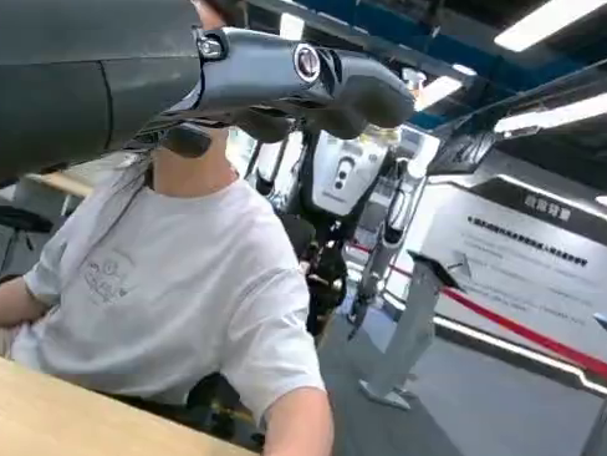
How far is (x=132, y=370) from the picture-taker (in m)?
0.678

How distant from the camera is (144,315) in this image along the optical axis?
2.243 feet

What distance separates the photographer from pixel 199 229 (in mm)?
709

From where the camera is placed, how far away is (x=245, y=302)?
2.216 ft

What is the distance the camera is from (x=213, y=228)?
2.320ft

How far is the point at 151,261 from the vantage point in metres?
0.703

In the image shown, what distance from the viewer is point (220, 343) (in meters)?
0.688

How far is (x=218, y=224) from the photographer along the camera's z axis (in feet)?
2.328
